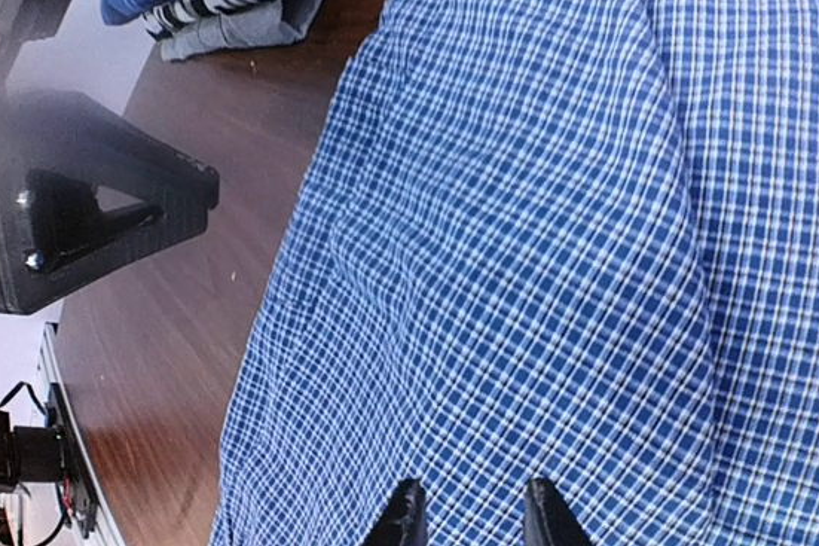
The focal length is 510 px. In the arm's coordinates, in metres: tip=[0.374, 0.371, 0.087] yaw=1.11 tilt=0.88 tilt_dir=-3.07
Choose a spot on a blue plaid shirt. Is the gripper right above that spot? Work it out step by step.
Blue plaid shirt: pixel (610, 247)
Spot straight below the gripper: (567, 467)
Error right in the image ≈ 0.019 m
Error up in the image ≈ 0.062 m
Image right, in the arm's axes = (cos(yaw), sin(yaw)) = (cos(1.11), sin(1.11)) = (0.445, 0.896)
Image up, in the arm's axes = (-sin(yaw), cos(yaw)) = (-0.896, 0.445)
Move = error right × image right + error up × image up = 0.019 × (0.445, 0.896) + 0.062 × (-0.896, 0.445) = (-0.047, 0.045) m
New position = tip + move = (0.374, 0.371) + (-0.047, 0.045) = (0.327, 0.416) m
Distance to move = √((-0.047)² + 0.045²) = 0.065 m
Lined up (within 0.02 m)? 0.065 ≥ 0.02, so no
